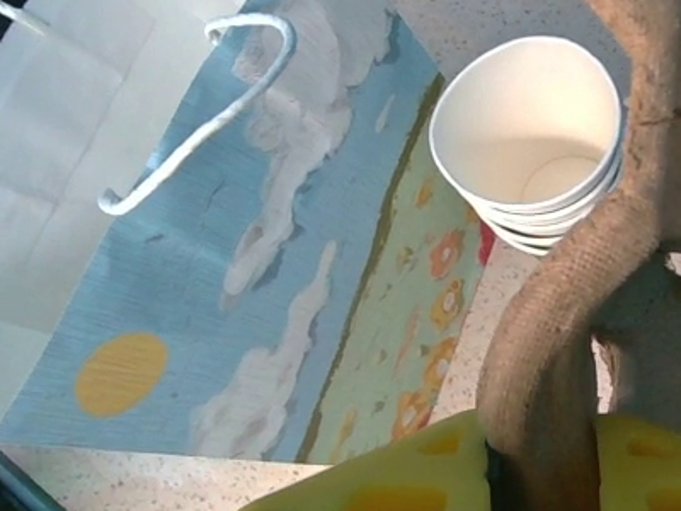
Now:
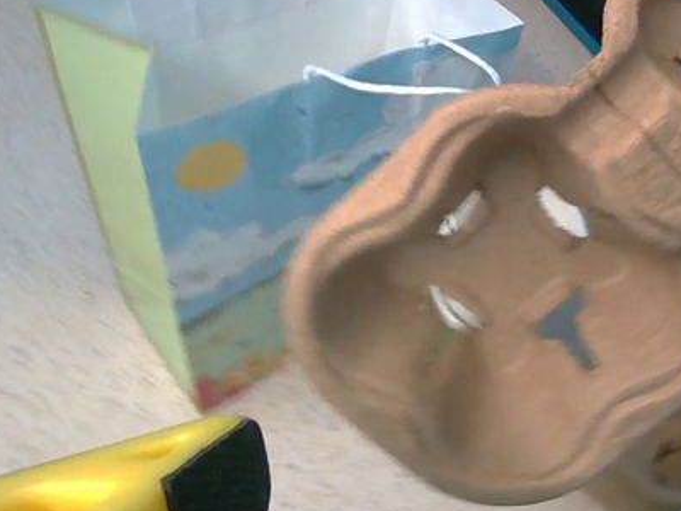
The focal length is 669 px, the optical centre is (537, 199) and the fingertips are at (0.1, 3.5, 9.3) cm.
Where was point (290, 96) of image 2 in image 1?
[122, 241]
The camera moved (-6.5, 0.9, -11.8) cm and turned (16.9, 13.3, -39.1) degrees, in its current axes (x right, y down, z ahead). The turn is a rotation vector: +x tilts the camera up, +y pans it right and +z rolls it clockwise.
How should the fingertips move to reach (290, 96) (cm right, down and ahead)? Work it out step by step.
In image 1: (122, 241)
Lens distortion: small
Without the rotation = (122, 241) rotated by (-16.9, -13.3, 39.1) degrees = (-106, 68)
Parallax in x = -106 − 290 = -396 px
Pixels from centre = -106 − 537 = -643 px
Depth = (focal length × move right − pixels from centre × move ahead) / parallax = (669 × (-6.5) − (-643) × (-11.8)) / (-396) = (-4348.5 − 7587.4) / (-396) = -11935.9 / (-396) = 30.1 cm
Right of the camera = (x − centre x) × depth / focal length = (290 − 537) × 30.1 / 669 = -11.1 cm
Down from the camera = (y − centre y) × depth / focal length = (96 − 199) × 30.1 / 669 = -4.6 cm
From the fingertips = (right, down, depth) − fingertips = (-11.1, -4.6, 30.1) − (0.1, 3.5, 9.3) = (-11.2, -8.1, 20.8) cm
Between the fingers? no
